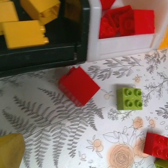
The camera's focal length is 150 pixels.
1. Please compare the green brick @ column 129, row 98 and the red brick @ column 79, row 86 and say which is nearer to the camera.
The nearer one is the red brick.
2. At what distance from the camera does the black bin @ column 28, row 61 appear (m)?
I'd say 0.158 metres.
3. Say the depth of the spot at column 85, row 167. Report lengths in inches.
The spot at column 85, row 167 sits about 7.4 inches away.
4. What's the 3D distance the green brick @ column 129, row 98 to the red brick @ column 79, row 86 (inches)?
My estimate is 3.1 inches.
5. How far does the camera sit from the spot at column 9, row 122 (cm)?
Roughly 17.5 centimetres from the viewpoint.
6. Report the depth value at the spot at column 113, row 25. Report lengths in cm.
That's 21.2 centimetres.
